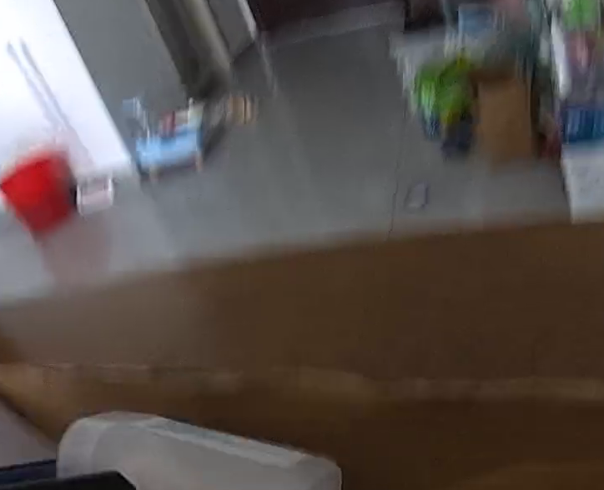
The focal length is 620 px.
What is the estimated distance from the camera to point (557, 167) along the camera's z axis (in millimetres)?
1823

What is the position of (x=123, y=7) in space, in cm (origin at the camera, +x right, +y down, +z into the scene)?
(-83.5, -121.9, 283.9)

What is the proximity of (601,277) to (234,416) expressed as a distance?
196 mm

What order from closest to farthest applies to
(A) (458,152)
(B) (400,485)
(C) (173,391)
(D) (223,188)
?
(B) (400,485), (C) (173,391), (A) (458,152), (D) (223,188)

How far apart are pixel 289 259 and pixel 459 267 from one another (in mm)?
102

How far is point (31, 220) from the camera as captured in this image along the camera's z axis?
8.623 feet

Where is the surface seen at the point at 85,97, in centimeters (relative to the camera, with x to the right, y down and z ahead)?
(-90.3, -67.0, 252.9)

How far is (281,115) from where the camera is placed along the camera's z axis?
2.94 meters

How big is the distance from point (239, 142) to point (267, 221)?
820mm

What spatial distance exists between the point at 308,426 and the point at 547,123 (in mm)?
1793

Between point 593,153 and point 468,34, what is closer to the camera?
point 593,153

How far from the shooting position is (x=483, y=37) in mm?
2223

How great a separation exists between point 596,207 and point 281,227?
3.362 ft

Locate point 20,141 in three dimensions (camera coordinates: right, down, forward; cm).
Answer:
(-128.2, -53.9, 267.7)

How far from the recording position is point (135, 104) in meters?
2.78

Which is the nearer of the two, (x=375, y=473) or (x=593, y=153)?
(x=375, y=473)

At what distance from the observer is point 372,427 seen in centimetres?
17.0

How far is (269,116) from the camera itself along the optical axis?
2965 mm

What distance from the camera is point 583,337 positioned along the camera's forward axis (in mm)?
251

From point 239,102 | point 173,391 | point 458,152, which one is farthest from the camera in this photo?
point 239,102

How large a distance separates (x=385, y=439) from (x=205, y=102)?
11.304ft

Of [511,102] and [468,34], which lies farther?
[468,34]

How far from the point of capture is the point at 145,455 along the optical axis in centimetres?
17.2
